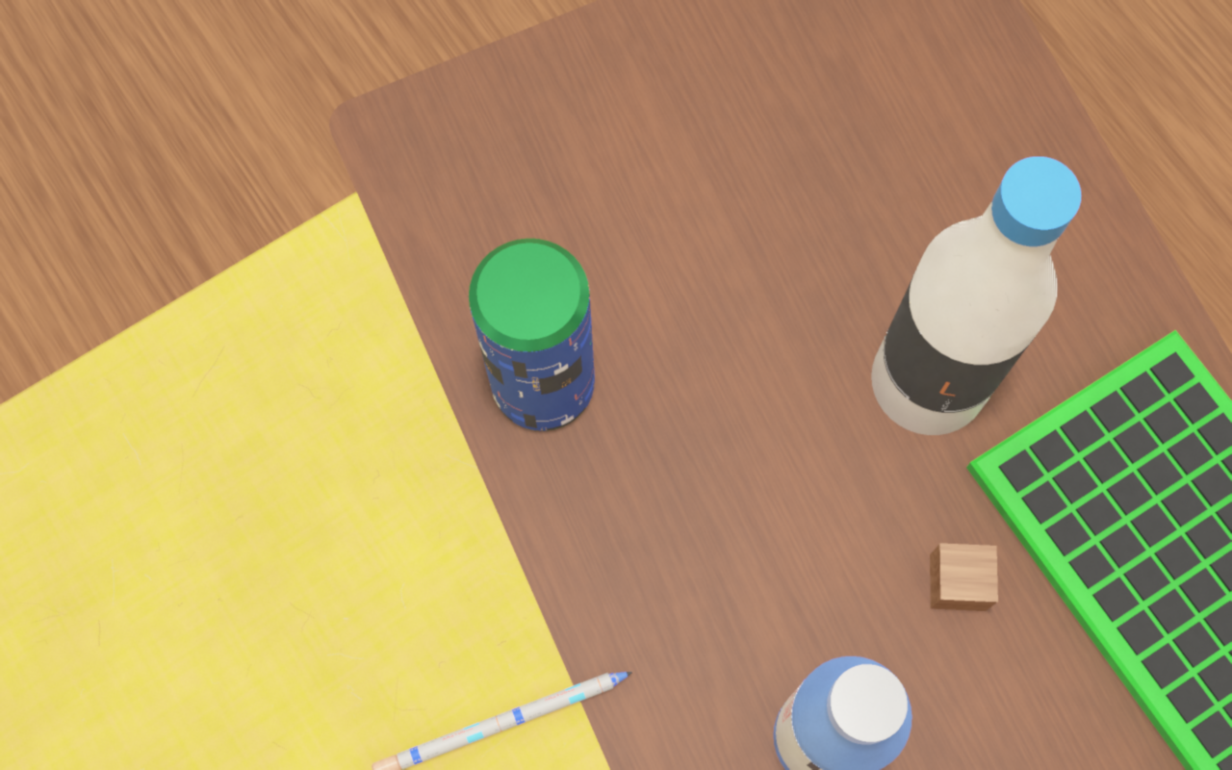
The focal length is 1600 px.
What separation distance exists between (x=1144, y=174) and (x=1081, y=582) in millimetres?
844

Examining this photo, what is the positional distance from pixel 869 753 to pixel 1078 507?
205 millimetres

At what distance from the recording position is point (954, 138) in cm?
86.5

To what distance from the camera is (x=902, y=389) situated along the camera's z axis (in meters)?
0.775

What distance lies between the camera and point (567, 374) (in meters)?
0.740

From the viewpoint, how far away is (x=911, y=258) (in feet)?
2.769

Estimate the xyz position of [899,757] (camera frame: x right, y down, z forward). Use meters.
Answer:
(0.136, 0.178, 0.767)

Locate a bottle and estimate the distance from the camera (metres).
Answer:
(844, 718), 0.627 metres

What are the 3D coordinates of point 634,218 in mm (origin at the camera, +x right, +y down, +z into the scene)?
(10, -88, 852)

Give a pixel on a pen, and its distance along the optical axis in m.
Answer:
(500,722), 0.765 m

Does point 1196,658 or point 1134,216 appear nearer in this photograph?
point 1196,658

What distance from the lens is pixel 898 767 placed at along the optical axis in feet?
2.511

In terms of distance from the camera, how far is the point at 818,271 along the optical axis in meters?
0.842

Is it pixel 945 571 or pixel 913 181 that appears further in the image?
pixel 913 181

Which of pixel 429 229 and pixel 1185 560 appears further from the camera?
pixel 429 229

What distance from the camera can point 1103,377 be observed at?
810mm

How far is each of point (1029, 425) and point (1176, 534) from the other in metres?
0.088

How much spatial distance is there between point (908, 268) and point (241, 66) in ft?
3.011

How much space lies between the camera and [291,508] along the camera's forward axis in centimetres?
80.6
